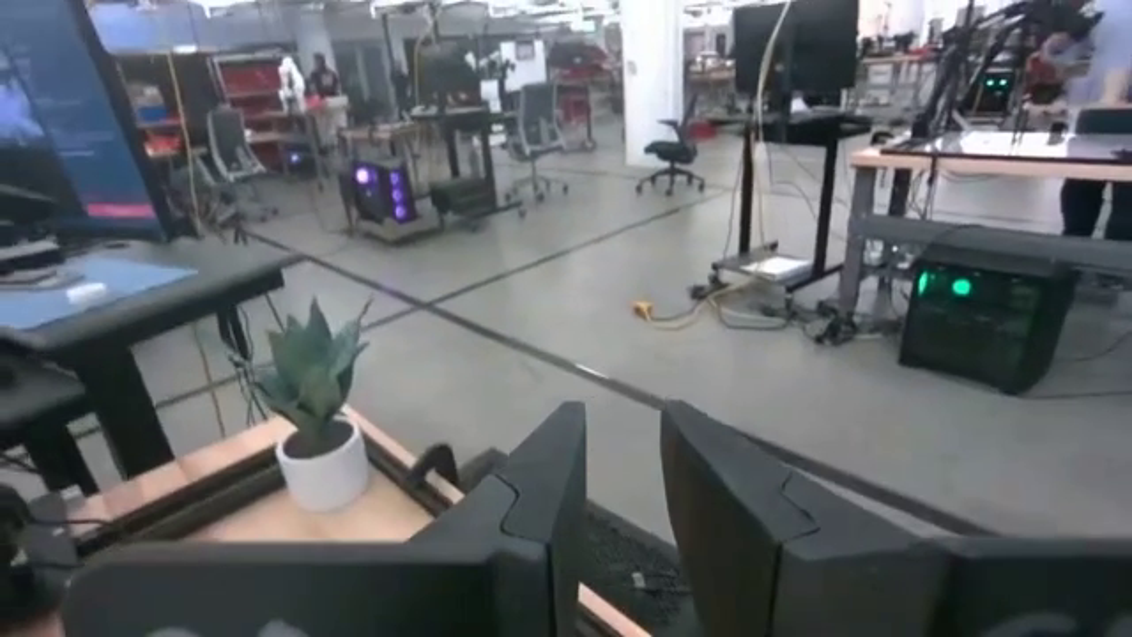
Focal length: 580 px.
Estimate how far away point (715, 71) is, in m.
5.346
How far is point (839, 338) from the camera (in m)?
2.703
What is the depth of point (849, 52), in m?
2.684
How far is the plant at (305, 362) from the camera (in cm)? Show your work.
Physical span ≈ 9.3 cm
Edge pixels: (272, 350), (351, 379)
Span in pixels = √((351 − 272)² + (379 − 350)²) = 84 px
Depth = focal length × physical span / span in pixels = 580 × 9.3 / 84 = 64.2 cm
